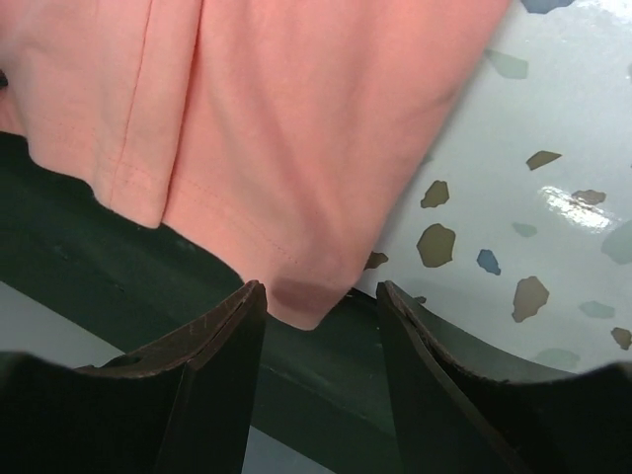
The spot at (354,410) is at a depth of 19.7 cm.
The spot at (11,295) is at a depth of 26.5 cm.
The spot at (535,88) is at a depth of 12.2 cm.
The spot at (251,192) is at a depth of 15.8 cm.
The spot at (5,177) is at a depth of 21.5 cm.
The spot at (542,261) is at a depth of 14.2 cm.
